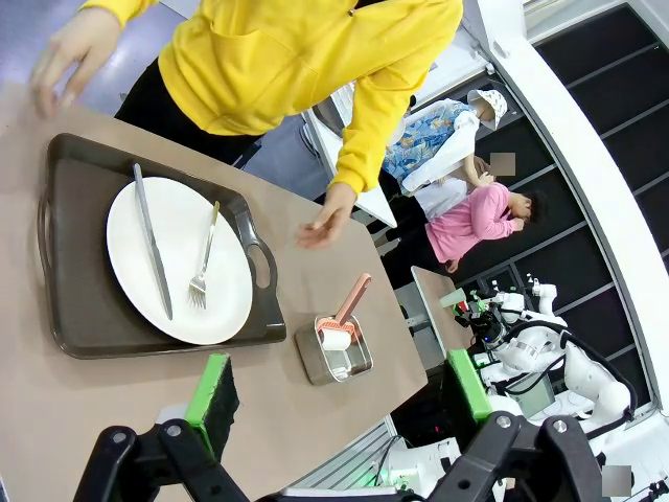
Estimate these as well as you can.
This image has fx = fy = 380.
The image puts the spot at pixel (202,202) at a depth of 58cm.
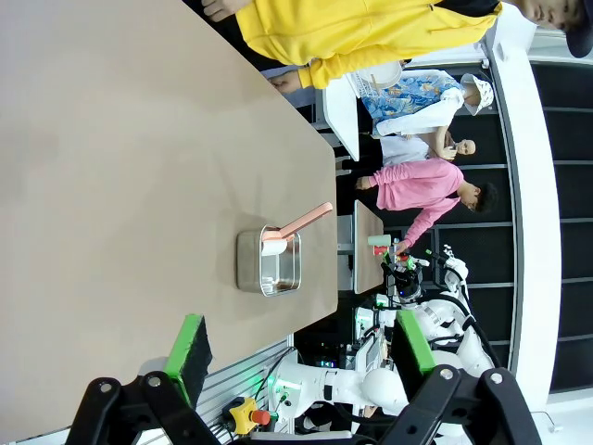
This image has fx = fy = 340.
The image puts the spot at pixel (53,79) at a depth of 26cm.
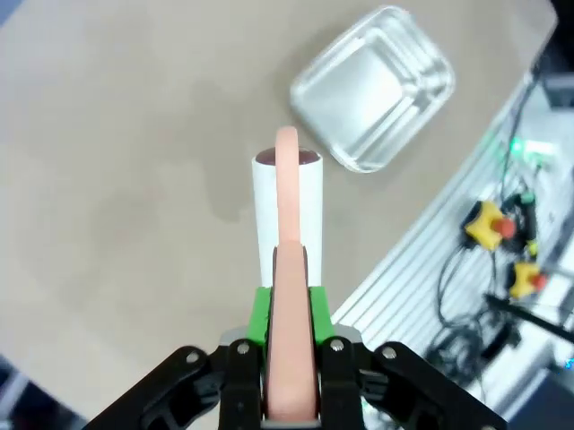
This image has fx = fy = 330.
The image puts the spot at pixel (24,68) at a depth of 26cm.
